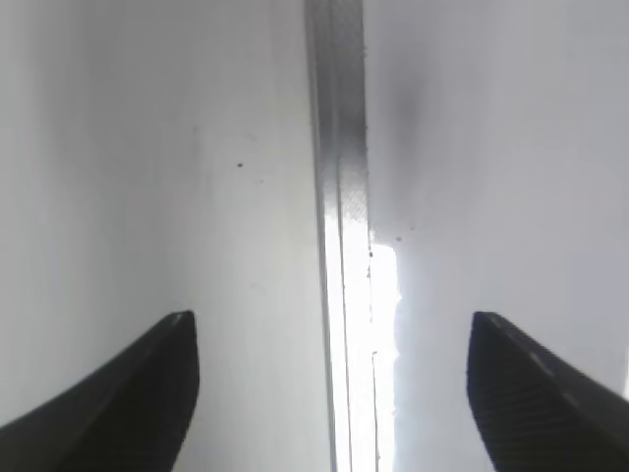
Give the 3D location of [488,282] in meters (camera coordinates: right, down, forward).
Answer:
(0.064, 0.023, 0.179)

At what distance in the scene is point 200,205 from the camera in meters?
0.171

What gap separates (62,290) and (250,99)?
98mm

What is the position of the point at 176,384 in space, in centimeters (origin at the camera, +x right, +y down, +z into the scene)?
(-3.0, 3.6, 10.5)

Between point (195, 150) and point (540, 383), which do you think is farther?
point (195, 150)

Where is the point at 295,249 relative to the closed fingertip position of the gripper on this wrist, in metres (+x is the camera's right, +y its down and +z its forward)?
(-0.010, -0.025, 0.056)

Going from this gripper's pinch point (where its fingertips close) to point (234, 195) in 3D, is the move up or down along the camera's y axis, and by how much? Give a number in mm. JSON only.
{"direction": "up", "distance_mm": 44}

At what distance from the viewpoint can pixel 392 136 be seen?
0.163 metres

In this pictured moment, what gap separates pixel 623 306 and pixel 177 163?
17.2 centimetres

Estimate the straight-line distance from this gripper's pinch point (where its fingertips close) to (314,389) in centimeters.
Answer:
7.9

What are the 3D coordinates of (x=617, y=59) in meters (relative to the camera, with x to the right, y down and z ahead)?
(0.098, -0.052, 0.158)

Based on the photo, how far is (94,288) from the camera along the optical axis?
17.9 cm

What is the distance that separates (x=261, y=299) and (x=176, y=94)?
7.9cm

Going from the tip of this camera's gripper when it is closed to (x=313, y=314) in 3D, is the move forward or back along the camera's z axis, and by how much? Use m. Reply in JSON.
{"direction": "forward", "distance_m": 0.064}

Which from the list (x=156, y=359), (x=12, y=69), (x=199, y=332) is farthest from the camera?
(x=199, y=332)

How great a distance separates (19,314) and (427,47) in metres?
0.173

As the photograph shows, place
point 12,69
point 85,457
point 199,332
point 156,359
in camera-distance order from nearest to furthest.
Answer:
1. point 85,457
2. point 156,359
3. point 12,69
4. point 199,332

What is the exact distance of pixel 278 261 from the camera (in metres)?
0.177

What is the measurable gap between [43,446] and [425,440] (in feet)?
0.541

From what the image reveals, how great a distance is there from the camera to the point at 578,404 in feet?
0.252

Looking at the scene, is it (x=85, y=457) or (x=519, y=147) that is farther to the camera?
(x=519, y=147)

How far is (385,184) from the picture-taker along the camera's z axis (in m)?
0.168

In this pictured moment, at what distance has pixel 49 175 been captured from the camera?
167mm

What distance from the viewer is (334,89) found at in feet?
0.520

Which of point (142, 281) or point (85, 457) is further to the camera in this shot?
point (142, 281)

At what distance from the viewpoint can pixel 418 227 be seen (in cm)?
17.2

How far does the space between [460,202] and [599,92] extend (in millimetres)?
56
